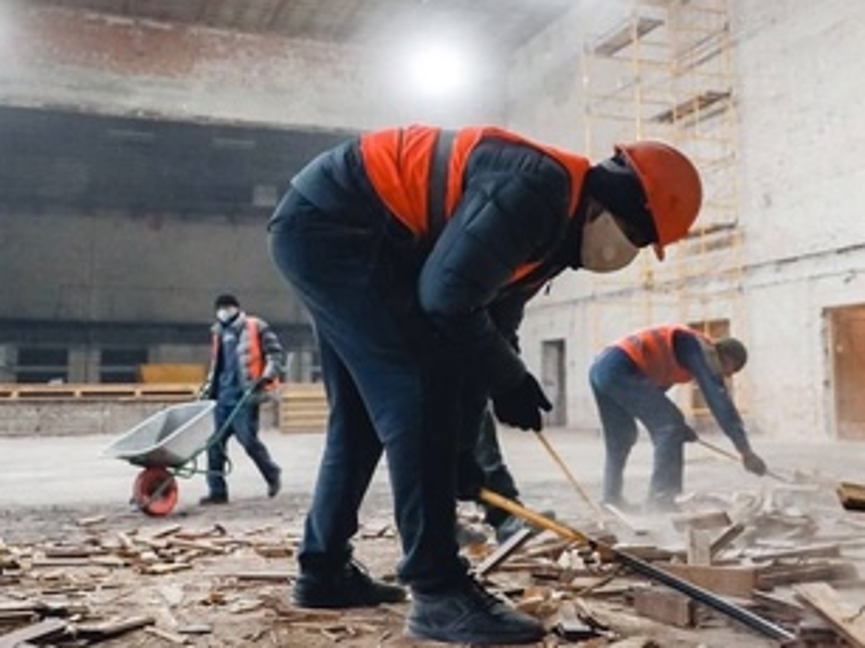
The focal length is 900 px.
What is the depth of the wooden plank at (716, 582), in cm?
355.5
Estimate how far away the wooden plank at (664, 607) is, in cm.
326.0
